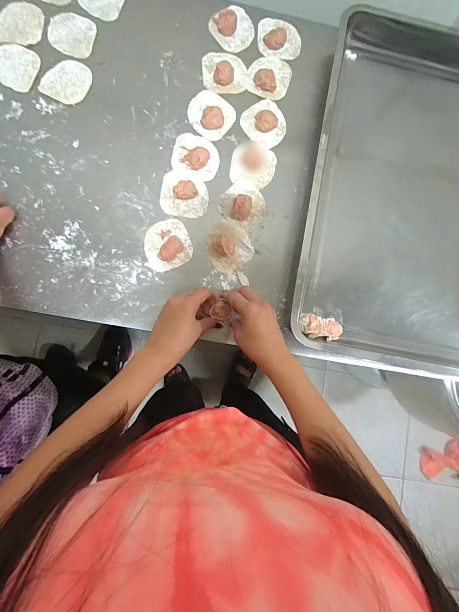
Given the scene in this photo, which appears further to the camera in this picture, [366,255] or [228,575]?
[366,255]

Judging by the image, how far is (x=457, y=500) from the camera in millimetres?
1278

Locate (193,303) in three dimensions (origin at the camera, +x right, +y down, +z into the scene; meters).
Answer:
(-0.050, -0.004, 0.426)

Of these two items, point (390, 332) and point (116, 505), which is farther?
point (390, 332)

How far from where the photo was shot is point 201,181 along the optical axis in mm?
514

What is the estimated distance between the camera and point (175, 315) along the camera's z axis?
0.41 meters

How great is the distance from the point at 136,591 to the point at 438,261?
61.8 centimetres

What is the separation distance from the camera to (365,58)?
573 millimetres

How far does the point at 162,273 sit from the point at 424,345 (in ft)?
1.51

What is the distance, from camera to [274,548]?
5.88 inches

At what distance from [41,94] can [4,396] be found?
47.8cm

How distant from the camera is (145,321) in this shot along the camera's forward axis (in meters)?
0.49

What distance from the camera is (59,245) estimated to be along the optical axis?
486 millimetres

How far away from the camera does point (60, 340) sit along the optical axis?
3.960 ft

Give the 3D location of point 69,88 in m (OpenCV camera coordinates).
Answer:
(-0.265, -0.360, 0.508)

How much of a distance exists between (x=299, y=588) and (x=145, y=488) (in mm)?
88

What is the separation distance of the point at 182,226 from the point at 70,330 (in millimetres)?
923

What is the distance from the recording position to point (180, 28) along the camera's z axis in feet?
1.75

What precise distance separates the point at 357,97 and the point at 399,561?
26.73 inches

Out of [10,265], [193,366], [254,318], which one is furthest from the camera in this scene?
[193,366]

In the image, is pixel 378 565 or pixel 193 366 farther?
pixel 193 366

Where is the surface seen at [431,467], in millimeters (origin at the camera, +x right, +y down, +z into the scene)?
(851, 678, 1290)

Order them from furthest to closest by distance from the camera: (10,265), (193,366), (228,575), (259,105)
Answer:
(193,366) > (259,105) > (10,265) > (228,575)
